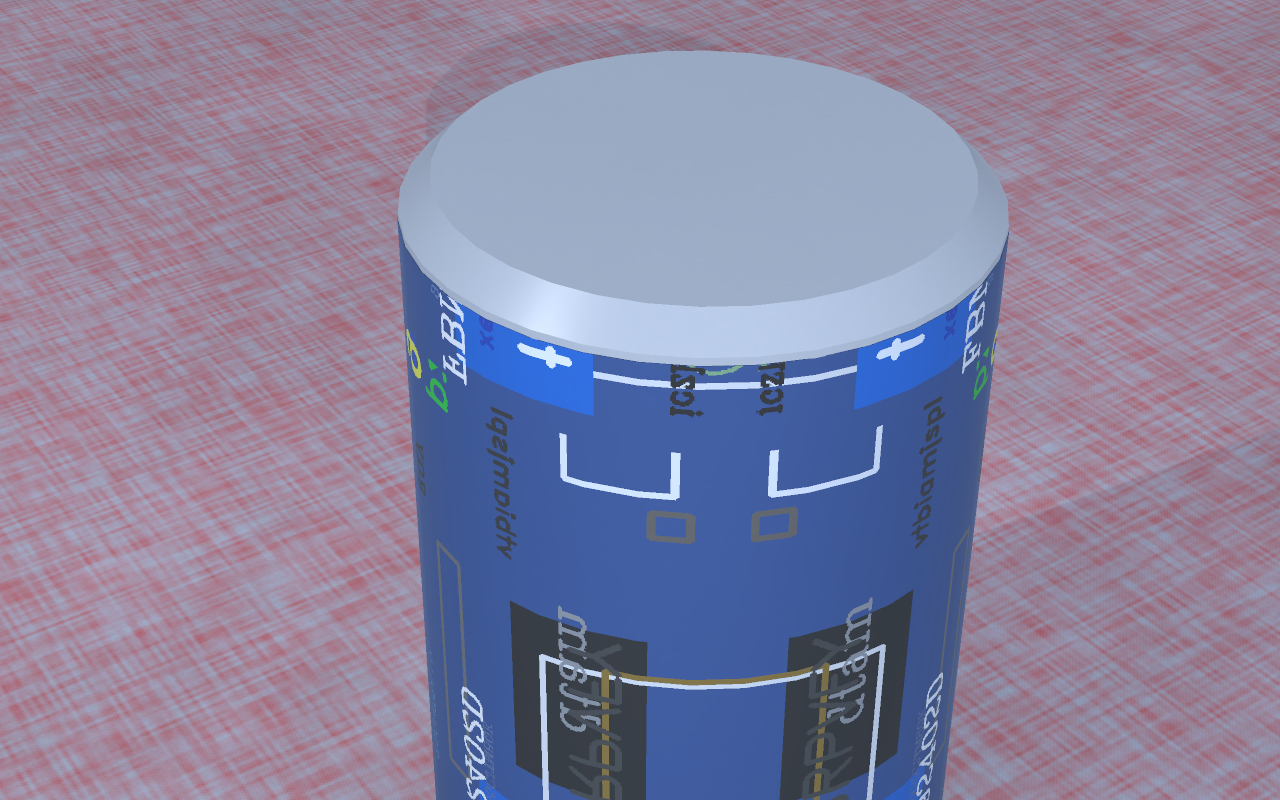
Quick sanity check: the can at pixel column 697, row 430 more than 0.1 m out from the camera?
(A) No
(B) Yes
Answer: (B) Yes
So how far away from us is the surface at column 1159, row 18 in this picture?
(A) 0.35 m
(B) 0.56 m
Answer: (B) 0.56 m
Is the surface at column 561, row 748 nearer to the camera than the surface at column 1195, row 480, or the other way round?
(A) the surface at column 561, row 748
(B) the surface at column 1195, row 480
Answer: (A) the surface at column 561, row 748
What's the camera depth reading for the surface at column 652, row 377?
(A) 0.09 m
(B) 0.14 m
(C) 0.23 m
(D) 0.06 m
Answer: (C) 0.23 m
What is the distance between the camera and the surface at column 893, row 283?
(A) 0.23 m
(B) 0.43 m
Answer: (A) 0.23 m
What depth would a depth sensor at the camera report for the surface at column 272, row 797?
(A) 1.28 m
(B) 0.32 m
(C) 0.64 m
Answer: (B) 0.32 m
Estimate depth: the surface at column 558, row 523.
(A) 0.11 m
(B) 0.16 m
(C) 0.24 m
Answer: (C) 0.24 m
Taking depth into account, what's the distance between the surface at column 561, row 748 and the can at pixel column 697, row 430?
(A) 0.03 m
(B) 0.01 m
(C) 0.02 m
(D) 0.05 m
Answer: (D) 0.05 m
